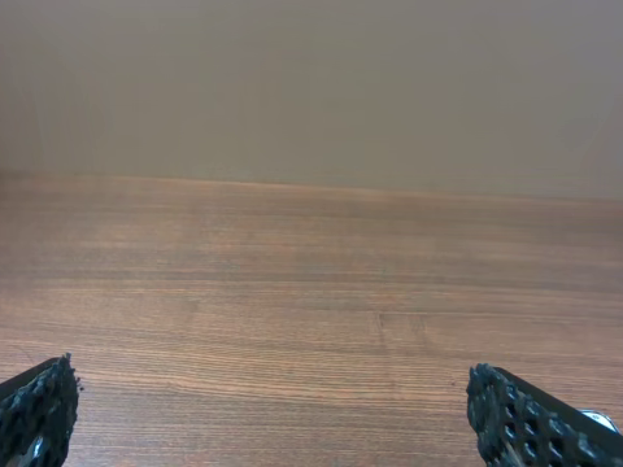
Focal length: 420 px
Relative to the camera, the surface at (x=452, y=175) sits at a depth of 63.2 cm.
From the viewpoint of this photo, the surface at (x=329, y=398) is 30.1 cm away.
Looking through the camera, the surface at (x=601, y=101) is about 58.4 cm away.
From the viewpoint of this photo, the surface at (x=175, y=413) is 27.8 cm away.
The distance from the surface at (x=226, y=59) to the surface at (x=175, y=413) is 43.9 cm.
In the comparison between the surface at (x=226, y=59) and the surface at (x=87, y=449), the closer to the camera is the surface at (x=87, y=449).
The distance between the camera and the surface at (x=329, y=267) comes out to 44.7 cm.
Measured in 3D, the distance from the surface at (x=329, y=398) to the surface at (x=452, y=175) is 43.3 cm.
